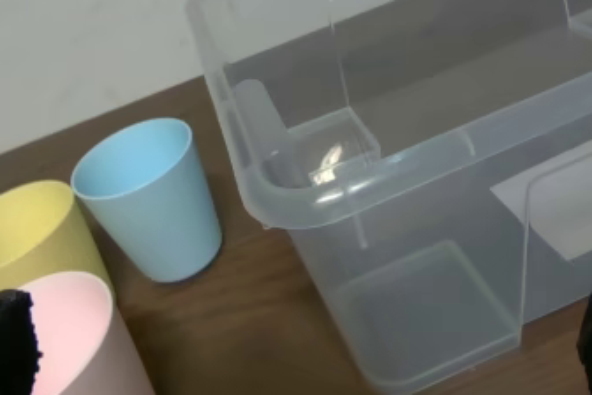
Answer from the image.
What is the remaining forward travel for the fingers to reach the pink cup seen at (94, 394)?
Approximately 7.9 centimeters
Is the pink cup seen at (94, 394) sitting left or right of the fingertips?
Left
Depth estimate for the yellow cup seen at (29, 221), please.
Approximately 34.8 centimeters
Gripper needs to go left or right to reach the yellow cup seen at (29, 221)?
Left
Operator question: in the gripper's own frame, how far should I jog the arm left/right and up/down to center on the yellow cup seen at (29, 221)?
16.3 centimeters left / 14.0 centimeters down
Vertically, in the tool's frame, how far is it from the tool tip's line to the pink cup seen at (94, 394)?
12.1 centimeters down
